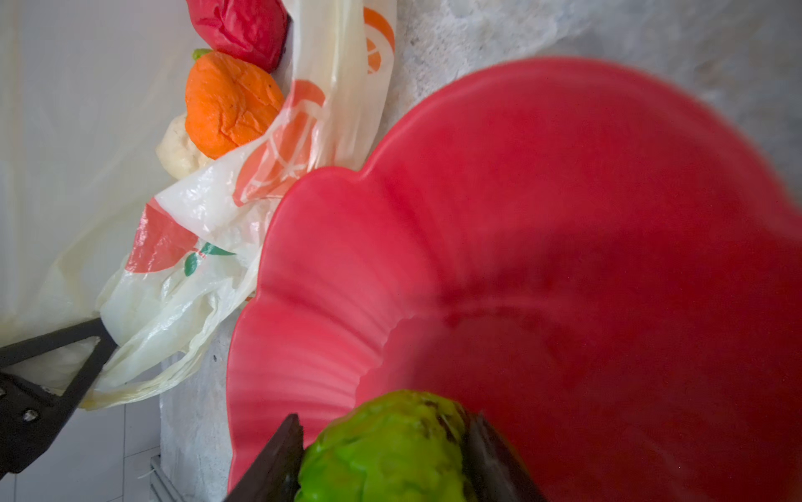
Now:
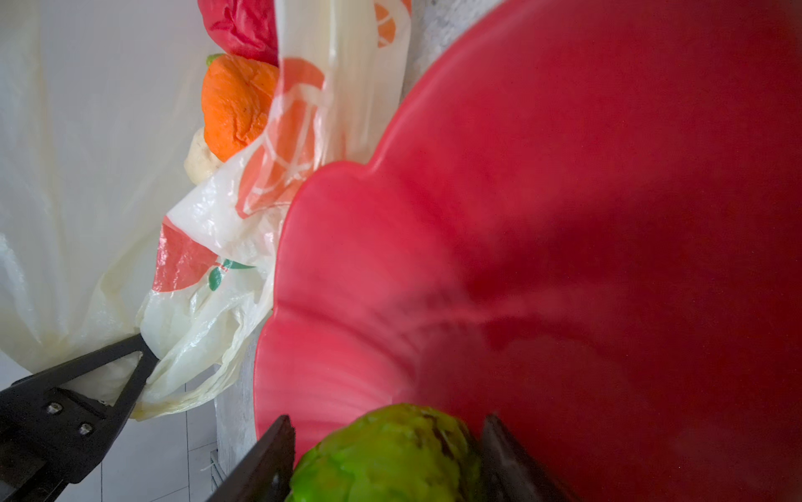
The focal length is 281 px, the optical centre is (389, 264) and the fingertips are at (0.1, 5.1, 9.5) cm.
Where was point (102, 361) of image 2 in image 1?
[53, 345]
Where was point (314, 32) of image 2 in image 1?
[322, 61]
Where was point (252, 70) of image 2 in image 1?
[240, 70]
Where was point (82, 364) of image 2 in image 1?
[30, 347]
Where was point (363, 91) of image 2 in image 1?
[353, 109]
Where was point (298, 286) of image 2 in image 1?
[282, 273]
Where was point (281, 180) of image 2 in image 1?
[278, 176]
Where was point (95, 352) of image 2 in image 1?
[46, 335]
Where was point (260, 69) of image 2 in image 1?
[248, 69]
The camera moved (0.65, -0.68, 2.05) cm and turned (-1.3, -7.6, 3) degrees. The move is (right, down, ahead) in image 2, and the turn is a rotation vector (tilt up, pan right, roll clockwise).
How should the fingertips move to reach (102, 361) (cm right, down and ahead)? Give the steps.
Same point in image 1: (53, 345)
Lens distortion: small
Corrected for the turn = (53, 345) rotated by (1.3, 7.6, -3) degrees = (137, 342)
Disparity in x = 137 − 102 = 35 px
Pixels from centre = 137 − 389 = -252 px
Depth = (focal length × move right − pixels from centre × move ahead) / disparity = (281 × 0.65 − (-252) × 2.05) / 35 = (182.65 − (-516.6)) / 35 = 699.25 / 35 = 20.0 cm
Right of the camera ≈ -20.5 cm
Down from the camera ≈ 6.4 cm
Offset = (right, down, depth) − fingertips = (-20.5, 6.4, 20.0) − (0.1, 5.1, 9.5) = (-20.6, 1.3, 10.5) cm
Between the fingers? no
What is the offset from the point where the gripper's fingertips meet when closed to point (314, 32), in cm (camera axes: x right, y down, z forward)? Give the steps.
Same point in image 1: (322, 61)
Lens distortion: small
Corrected for the turn = (322, 61) rotated by (1.3, 7.6, -3) degrees = (349, 59)
Disparity in x = 349 − 314 = 35 px
Pixels from centre = 349 − 389 = -40 px
Depth = (focal length × move right − pixels from centre × move ahead) / disparity = (281 × 0.65 − (-40) × 2.05) / 35 = (182.65 − (-82)) / 35 = 264.65 / 35 = 7.6 cm
Right of the camera ≈ -2.0 cm
Down from the camera ≈ -5.8 cm
Offset = (right, down, depth) − fingertips = (-2.0, -5.8, 7.6) − (0.1, 5.1, 9.5) = (-2.1, -10.9, -1.9) cm
Between the fingers? no
